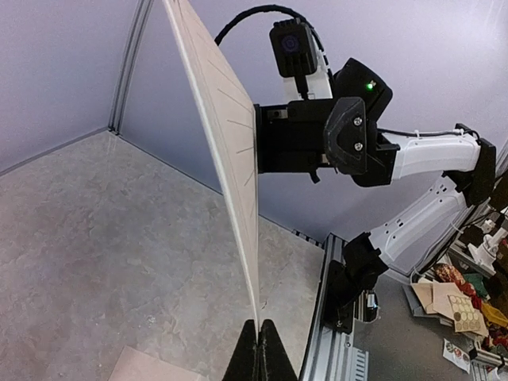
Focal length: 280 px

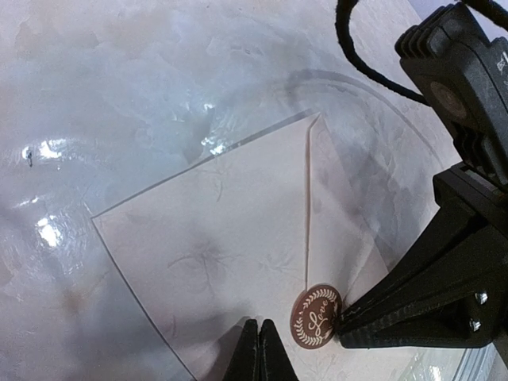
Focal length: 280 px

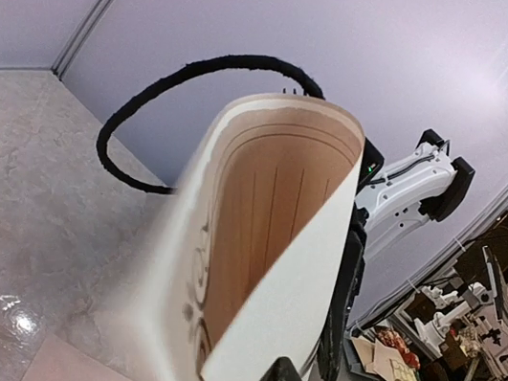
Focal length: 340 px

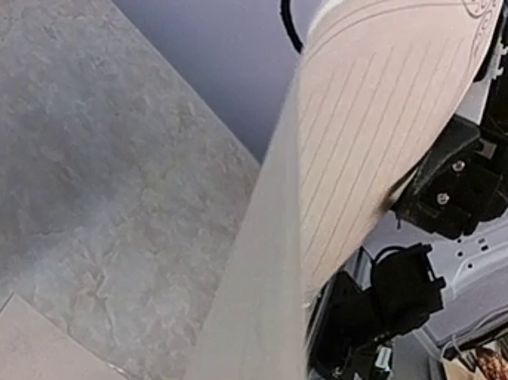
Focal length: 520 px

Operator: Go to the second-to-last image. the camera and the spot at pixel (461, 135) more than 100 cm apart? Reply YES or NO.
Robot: NO.
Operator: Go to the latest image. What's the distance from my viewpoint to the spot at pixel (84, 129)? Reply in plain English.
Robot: Looks like 51.9 cm.
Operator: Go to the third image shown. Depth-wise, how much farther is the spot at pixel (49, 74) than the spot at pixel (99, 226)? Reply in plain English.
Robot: 20.1 cm.
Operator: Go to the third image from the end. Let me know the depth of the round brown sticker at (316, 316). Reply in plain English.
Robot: The round brown sticker at (316, 316) sits about 11.4 cm away.
